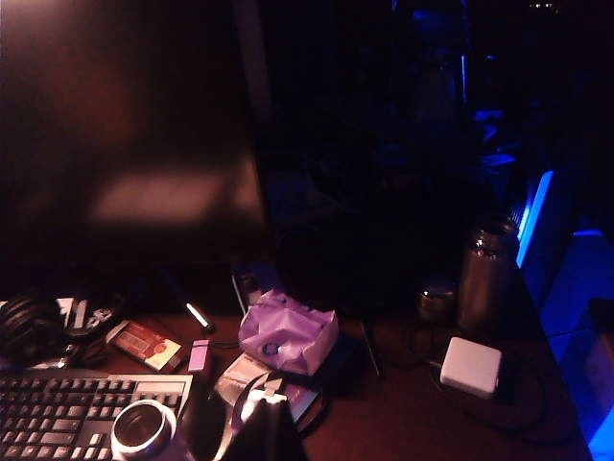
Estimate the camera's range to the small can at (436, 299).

29.3 inches

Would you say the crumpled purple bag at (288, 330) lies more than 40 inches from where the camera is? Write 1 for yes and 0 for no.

0

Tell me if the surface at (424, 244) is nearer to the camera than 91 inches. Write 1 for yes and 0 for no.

1

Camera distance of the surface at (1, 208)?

27.5 inches

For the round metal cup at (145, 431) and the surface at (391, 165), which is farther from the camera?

the surface at (391, 165)

